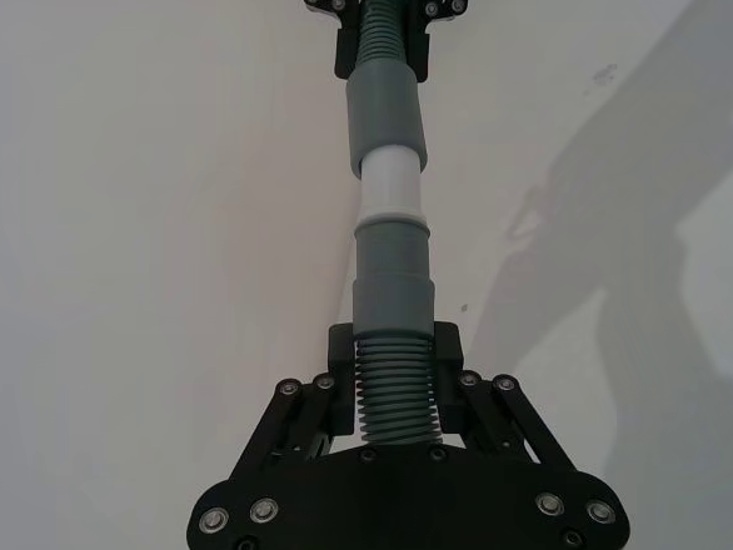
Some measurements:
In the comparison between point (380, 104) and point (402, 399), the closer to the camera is point (402, 399).
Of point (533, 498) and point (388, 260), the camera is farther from point (388, 260).
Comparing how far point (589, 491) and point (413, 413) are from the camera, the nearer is point (589, 491).
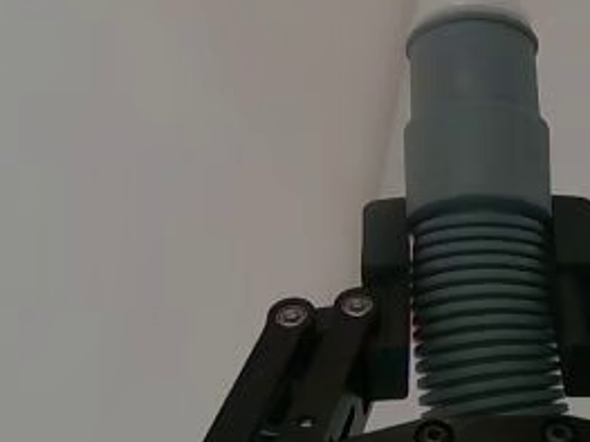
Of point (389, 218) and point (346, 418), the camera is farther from point (389, 218).
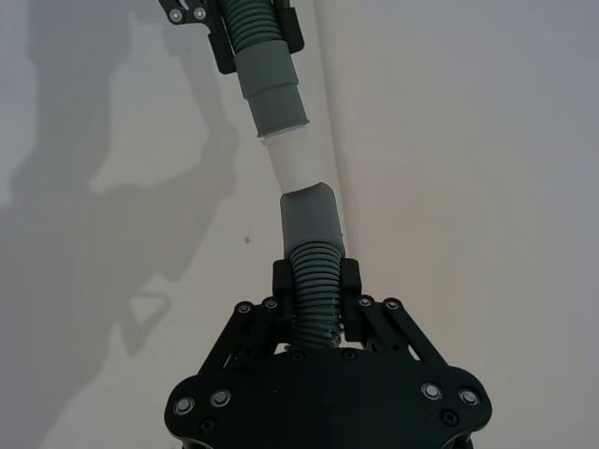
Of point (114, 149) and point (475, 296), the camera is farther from point (475, 296).
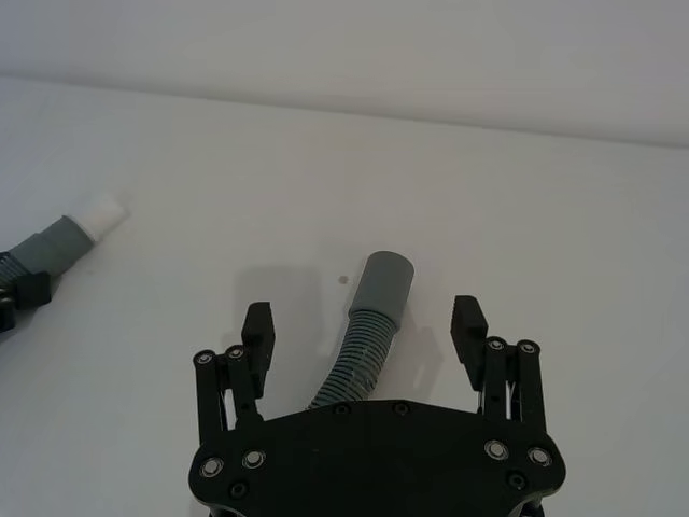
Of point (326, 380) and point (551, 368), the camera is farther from point (551, 368).
